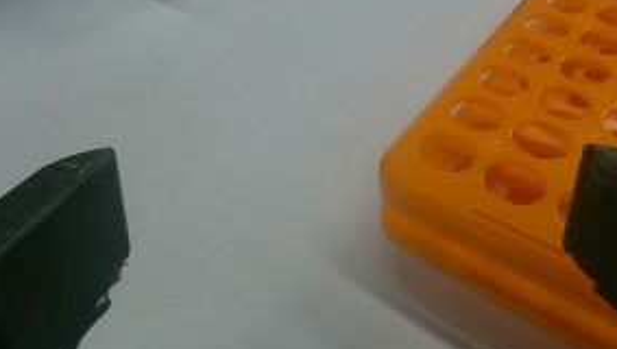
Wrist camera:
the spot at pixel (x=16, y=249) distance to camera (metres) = 0.061
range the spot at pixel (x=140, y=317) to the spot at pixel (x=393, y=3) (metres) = 0.247
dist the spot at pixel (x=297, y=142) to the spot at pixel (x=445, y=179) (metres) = 0.100
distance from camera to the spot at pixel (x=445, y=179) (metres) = 0.145
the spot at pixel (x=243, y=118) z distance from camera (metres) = 0.246
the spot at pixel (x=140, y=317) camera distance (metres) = 0.175
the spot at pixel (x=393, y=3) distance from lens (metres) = 0.314
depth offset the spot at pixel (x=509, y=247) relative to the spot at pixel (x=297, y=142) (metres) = -0.100
